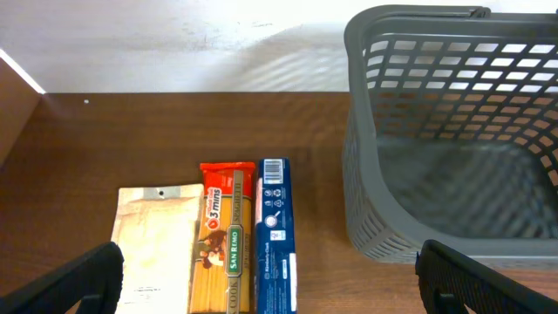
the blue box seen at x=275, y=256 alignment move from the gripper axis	left 0.007 m; down 0.229 m
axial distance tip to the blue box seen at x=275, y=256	0.227 m
